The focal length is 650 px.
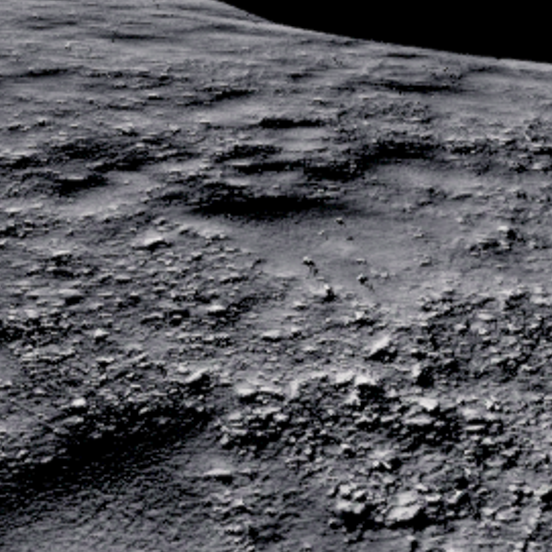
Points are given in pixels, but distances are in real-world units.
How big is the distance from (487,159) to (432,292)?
2.46 meters

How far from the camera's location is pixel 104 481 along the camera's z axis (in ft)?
7.86

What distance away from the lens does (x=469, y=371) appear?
316 centimetres

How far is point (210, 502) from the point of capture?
2.36 meters

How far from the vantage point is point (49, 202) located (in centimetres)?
445

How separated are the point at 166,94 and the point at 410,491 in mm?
5417

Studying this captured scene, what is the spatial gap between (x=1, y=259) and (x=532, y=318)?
3.01m

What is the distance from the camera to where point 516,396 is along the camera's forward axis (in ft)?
9.94

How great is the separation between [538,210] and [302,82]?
3746 mm

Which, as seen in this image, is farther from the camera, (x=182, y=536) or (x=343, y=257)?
(x=343, y=257)

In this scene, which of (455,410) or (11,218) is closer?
(455,410)

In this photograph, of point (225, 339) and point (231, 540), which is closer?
point (231, 540)

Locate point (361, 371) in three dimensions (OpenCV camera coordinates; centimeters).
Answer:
(39, 45, 309)

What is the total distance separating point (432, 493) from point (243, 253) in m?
1.96

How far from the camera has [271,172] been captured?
5.21 meters

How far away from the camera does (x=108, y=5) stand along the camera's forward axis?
11.4m

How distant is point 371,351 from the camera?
3.24 metres

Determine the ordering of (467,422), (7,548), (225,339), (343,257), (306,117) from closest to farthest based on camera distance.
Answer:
1. (7,548)
2. (467,422)
3. (225,339)
4. (343,257)
5. (306,117)

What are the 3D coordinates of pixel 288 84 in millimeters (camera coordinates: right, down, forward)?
(120, -2219, 7608)

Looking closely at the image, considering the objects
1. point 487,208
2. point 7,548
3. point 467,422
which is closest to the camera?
point 7,548

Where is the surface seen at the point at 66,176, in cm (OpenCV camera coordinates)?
(-161, -76, 487)

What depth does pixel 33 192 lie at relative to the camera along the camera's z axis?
4.57 meters

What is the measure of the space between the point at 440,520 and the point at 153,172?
3520 millimetres
